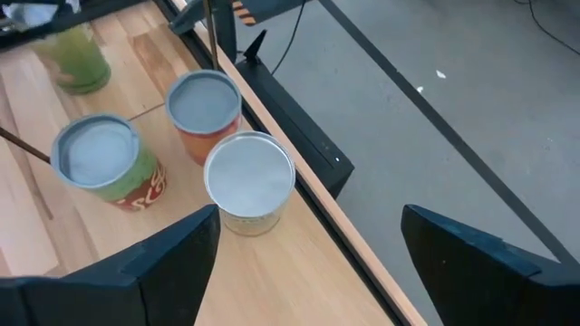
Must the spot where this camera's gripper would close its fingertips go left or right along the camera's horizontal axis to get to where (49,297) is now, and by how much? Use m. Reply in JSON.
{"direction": "left", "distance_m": 0.043}

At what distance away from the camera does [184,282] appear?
0.256 feet

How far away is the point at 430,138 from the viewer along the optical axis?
4.813 ft

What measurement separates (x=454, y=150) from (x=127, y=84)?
1.484 m

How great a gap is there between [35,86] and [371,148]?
1248mm

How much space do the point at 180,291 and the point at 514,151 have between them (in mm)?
1847

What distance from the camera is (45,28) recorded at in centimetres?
31.1

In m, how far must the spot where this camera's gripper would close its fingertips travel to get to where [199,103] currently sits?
0.194

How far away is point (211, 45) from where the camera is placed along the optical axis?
1.047ft

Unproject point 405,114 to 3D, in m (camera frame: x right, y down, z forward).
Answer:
(0.596, -0.254, 1.500)

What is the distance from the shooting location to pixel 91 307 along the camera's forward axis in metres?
0.046

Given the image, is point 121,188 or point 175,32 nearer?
point 121,188

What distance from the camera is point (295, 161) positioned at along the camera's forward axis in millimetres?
371

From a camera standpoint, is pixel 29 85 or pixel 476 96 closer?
pixel 29 85

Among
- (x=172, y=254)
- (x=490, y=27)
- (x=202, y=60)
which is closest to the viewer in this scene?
(x=172, y=254)

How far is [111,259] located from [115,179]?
185mm

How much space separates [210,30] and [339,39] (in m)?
1.492

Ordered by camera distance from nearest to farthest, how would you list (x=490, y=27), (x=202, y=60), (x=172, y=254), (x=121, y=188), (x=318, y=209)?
(x=172, y=254) → (x=121, y=188) → (x=318, y=209) → (x=202, y=60) → (x=490, y=27)

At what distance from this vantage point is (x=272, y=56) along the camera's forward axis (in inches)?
60.19

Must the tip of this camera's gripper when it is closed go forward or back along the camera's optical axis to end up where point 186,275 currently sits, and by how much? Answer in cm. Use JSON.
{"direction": "back", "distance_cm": 3.0}

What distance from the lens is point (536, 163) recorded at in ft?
4.845

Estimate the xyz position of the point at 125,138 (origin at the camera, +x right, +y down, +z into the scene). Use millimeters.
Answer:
(-134, -22, 242)

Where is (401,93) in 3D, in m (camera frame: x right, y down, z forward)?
(0.591, -0.372, 1.547)

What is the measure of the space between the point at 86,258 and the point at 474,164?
62.88 inches

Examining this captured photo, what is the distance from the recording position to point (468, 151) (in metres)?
1.463

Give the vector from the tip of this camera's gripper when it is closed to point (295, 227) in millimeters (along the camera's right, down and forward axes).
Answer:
(-3, 49, 207)

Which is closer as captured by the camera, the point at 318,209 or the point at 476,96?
the point at 318,209
